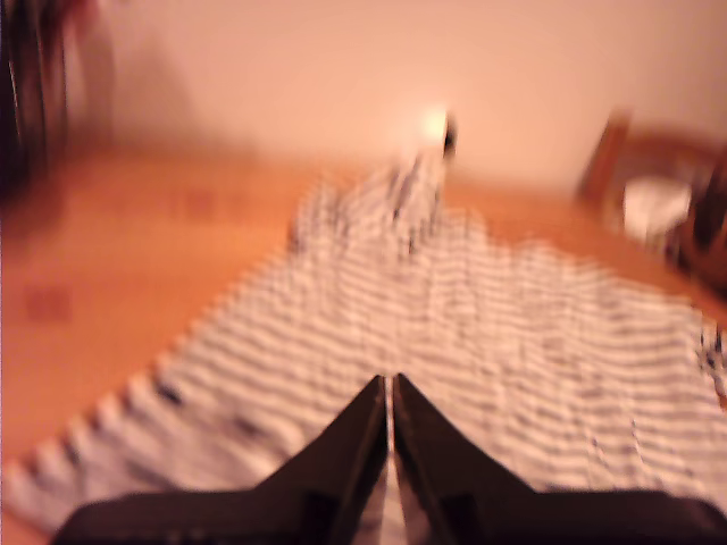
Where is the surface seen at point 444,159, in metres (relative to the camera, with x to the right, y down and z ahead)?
(0.119, -0.216, 0.898)

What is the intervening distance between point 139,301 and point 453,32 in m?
0.665

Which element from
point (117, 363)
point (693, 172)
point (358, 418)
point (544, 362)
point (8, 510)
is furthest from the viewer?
point (693, 172)

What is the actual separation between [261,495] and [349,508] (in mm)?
25

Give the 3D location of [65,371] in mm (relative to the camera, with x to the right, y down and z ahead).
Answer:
(-213, 61, 353)

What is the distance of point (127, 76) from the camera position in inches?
29.51

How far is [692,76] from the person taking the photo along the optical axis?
3.300ft

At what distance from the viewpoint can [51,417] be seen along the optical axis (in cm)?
32.1

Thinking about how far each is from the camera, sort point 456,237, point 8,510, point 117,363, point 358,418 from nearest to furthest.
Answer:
point 358,418
point 8,510
point 117,363
point 456,237

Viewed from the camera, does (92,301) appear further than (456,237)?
No

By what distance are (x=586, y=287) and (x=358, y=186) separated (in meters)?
0.340

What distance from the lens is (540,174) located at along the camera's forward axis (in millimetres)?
1044

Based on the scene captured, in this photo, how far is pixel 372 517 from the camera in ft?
0.331

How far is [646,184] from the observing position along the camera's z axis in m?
1.079

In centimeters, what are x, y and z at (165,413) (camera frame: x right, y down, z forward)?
(-14.1, 8.8, 34.4)

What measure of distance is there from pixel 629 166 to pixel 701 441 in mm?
757

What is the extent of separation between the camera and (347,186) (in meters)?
0.747

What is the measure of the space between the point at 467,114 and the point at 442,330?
56.1 cm

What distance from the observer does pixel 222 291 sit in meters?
0.470

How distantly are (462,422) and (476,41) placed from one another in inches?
27.03

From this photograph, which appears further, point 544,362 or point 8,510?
point 544,362

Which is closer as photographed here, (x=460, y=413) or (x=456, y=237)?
(x=460, y=413)

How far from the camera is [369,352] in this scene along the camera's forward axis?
1.467ft
